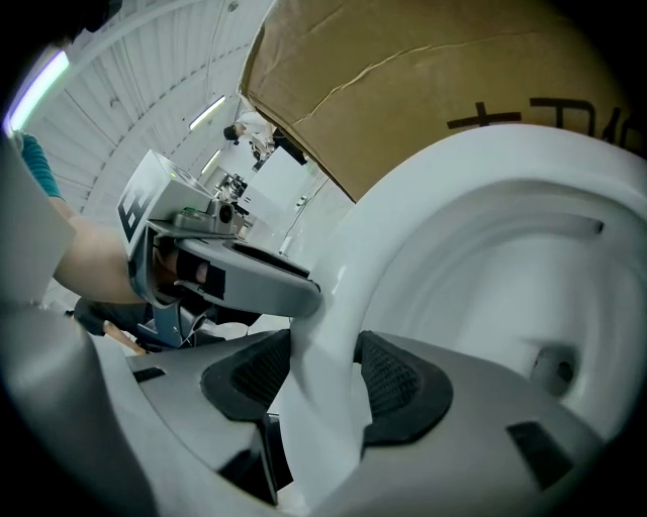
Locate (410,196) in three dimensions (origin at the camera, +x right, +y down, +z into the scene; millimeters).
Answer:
(59, -42, 94)

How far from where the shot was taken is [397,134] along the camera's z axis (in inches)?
5.88

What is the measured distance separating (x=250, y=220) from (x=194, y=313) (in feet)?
12.02

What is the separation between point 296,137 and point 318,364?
1.031 ft

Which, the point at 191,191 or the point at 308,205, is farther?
the point at 308,205

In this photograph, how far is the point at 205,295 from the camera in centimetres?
8.2

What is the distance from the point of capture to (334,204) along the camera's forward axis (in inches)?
46.68

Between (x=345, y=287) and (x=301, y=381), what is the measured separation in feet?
0.26

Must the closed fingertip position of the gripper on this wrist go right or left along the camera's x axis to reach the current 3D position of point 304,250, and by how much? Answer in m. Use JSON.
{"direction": "left", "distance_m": 0.150}

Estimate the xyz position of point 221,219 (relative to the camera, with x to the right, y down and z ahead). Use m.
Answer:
(-0.101, -0.036, 0.129)

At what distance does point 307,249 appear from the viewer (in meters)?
1.12

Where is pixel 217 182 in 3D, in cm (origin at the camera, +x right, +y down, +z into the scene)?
(-396.7, -274.2, 459.7)

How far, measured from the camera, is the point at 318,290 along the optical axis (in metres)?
0.10

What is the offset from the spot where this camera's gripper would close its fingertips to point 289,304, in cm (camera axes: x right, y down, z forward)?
(-1.6, -2.3, -1.4)

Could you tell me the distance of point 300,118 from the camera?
18.2cm

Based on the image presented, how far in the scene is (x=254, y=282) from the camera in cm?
8.4

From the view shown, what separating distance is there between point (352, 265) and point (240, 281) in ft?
0.24

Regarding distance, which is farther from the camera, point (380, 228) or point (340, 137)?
point (340, 137)

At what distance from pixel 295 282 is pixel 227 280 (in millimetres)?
41

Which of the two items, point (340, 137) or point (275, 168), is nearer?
point (340, 137)

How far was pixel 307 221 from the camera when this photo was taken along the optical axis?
4.450ft

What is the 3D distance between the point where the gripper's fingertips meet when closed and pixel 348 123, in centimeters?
24.3

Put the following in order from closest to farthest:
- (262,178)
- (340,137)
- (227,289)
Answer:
1. (227,289)
2. (340,137)
3. (262,178)

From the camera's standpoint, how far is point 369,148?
7.56 inches

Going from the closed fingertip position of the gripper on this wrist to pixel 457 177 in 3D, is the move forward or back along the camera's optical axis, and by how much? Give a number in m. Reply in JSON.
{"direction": "back", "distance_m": 0.027}

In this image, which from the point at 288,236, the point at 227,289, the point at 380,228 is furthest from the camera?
the point at 288,236
